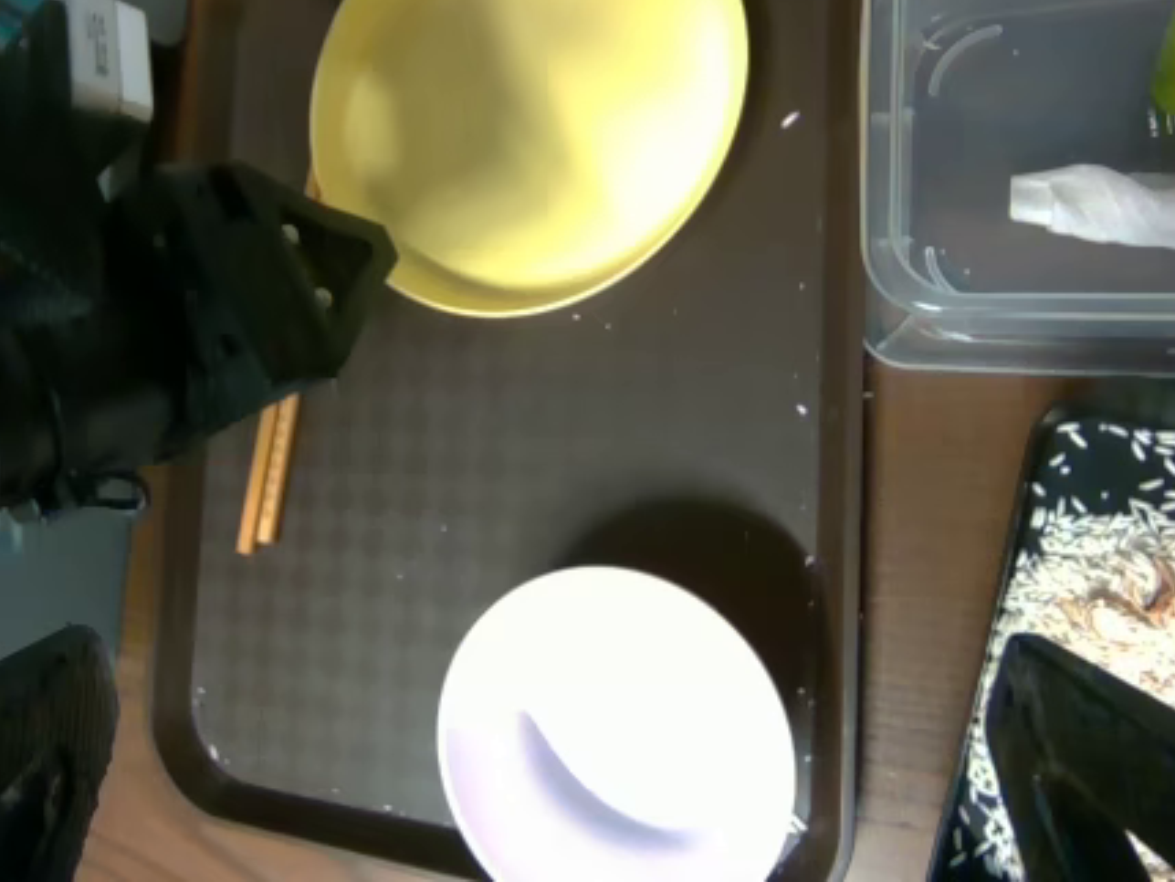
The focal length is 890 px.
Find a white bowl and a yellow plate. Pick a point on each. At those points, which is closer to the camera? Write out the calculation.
White bowl: pixel (617, 762), depth ≈ 32.3 cm
Yellow plate: pixel (532, 69), depth ≈ 36.6 cm
Comparison: 32.3 < 36.6
Closer: white bowl
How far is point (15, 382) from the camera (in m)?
0.196
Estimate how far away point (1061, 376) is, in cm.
29.1
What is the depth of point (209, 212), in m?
0.224
